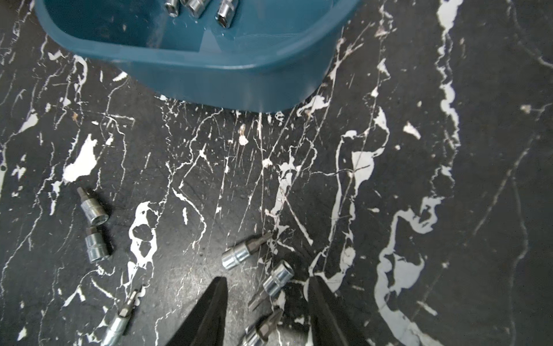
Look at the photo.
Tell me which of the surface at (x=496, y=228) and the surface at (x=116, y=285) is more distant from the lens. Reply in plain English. Measured from the camera, the farther of the surface at (x=496, y=228) and the surface at (x=116, y=285) is the surface at (x=116, y=285).
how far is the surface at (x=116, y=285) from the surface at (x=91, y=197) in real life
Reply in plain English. The straight-line distance between the surface at (x=91, y=197) and the surface at (x=116, y=285) is 0.066 meters.
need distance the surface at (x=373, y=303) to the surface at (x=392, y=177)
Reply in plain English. A string stretched from the surface at (x=373, y=303) to the surface at (x=392, y=177) would measure 0.070 meters.
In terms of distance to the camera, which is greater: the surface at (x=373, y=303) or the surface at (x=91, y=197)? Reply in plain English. Of the surface at (x=373, y=303) and the surface at (x=91, y=197), the one with the larger depth is the surface at (x=91, y=197).
